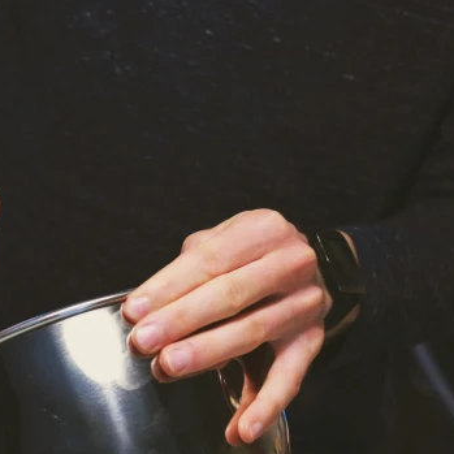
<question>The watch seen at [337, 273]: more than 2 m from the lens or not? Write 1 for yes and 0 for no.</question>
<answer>0</answer>
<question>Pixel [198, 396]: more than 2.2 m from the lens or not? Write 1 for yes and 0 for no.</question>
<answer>0</answer>
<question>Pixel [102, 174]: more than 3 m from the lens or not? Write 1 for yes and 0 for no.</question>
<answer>0</answer>
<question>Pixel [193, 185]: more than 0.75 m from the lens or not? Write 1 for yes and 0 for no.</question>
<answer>1</answer>
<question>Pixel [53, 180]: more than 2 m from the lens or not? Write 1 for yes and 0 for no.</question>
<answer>0</answer>
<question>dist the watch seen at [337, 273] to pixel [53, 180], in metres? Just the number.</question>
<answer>0.31</answer>
